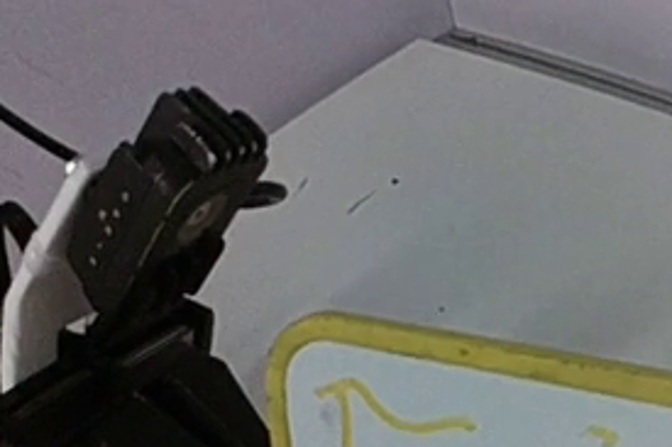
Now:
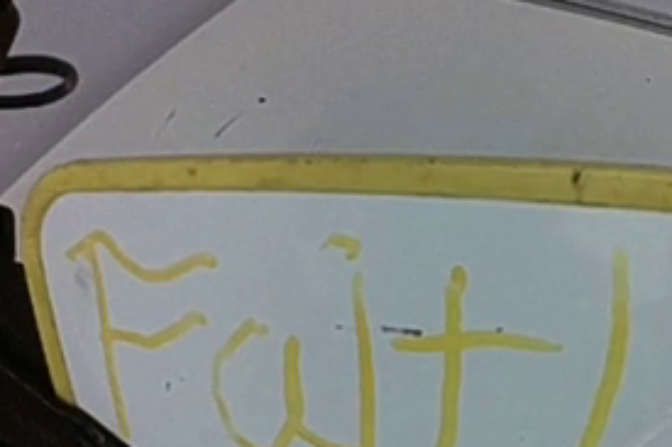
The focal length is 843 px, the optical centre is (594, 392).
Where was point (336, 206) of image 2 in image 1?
[600, 404]
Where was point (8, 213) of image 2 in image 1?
[208, 315]
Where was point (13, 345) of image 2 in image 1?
out of view
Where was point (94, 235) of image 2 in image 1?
[347, 381]
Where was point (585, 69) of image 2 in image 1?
out of view
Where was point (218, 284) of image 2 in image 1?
[475, 445]
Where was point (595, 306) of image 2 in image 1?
out of view
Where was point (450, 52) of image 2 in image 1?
[579, 153]
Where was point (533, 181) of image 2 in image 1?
out of view
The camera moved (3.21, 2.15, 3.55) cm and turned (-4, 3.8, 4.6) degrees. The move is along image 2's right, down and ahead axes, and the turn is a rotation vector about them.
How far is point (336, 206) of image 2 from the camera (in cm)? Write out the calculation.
Match in image 1: (600, 404)
Lens distortion: too large to triangulate
Depth ≈ 13.1 cm
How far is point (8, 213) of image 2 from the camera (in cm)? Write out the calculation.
Match in image 1: (208, 315)
Lens distortion: too large to triangulate
Depth ≈ 20.6 cm
